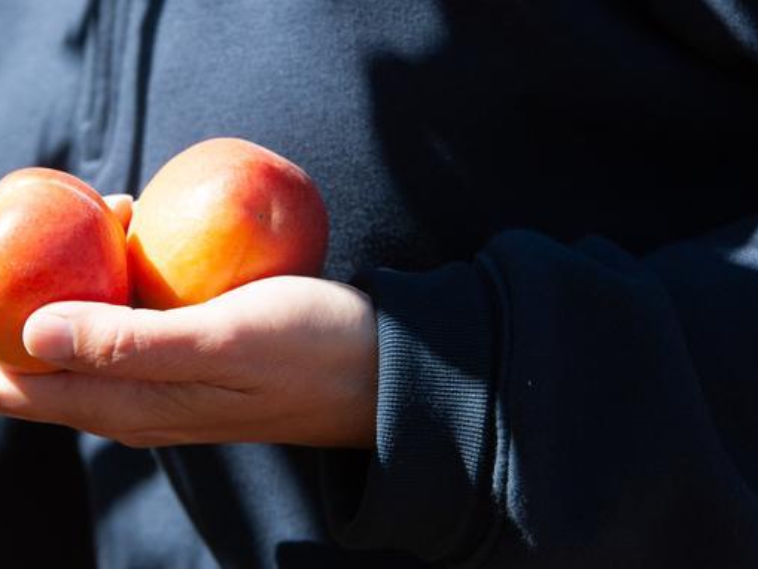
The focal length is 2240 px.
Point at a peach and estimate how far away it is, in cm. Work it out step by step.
Position in the image: (222, 224)
Edges: (127, 258), (317, 192)
Size in the image = sqrt((317 - 127)^2 + (258 - 192)^2) = 201 px
True size: about 6.6 cm
Depth = focal length * true size / size in the image = 2240 * 6.6 / 201 = 73.6 cm
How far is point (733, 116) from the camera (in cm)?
78.0
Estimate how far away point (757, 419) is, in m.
0.716
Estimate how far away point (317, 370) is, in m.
0.703
